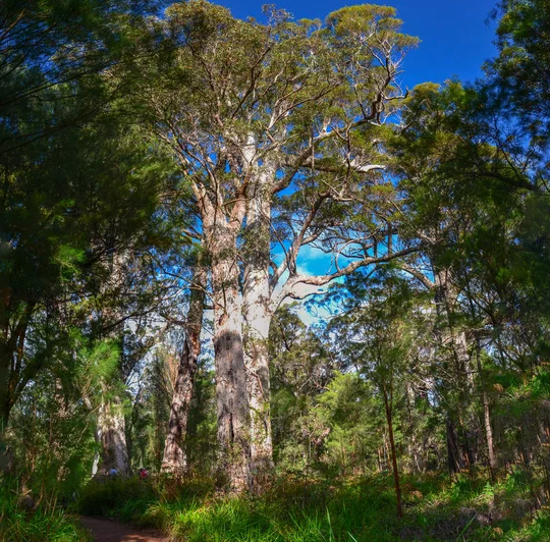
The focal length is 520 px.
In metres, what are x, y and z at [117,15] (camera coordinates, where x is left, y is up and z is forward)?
(1.55, 2.51, 5.15)

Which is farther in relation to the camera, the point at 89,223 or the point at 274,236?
the point at 274,236

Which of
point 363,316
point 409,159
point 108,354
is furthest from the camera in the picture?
point 409,159

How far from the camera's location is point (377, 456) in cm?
2716

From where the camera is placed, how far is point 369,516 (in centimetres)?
615

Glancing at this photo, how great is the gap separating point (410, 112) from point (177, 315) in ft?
26.2

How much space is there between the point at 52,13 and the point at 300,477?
5983 millimetres

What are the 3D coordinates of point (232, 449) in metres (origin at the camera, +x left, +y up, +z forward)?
(0.70, -2.95, 8.54)

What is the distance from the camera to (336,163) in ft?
48.6

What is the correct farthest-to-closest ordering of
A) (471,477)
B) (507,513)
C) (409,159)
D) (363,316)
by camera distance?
1. (409,159)
2. (471,477)
3. (363,316)
4. (507,513)

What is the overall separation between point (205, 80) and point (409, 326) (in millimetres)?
6544

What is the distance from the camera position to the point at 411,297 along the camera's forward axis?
10426 mm

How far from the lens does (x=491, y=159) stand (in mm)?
9189

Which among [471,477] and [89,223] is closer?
[89,223]

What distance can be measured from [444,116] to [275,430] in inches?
427

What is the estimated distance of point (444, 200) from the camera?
10607mm

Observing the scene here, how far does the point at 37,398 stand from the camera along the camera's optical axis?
5217mm

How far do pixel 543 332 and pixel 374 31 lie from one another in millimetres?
9851

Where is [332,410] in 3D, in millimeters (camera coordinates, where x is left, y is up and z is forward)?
(-1929, -4664, 17429)

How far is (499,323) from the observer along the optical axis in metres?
8.87

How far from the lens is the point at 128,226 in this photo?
7195 millimetres

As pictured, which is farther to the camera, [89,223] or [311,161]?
[311,161]

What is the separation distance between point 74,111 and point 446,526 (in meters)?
6.52
